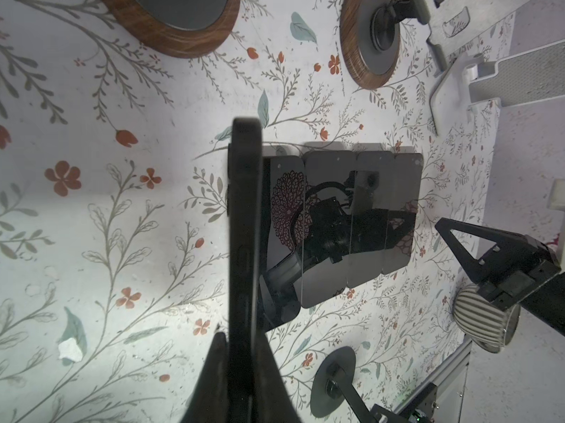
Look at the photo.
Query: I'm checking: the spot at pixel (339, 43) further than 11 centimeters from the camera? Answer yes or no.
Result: yes
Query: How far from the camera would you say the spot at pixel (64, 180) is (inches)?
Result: 4.4
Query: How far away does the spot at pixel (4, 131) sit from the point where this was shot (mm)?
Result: 94
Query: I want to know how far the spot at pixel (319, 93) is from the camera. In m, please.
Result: 0.229
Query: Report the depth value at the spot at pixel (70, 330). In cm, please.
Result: 12.3
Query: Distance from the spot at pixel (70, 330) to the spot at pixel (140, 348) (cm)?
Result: 4.5
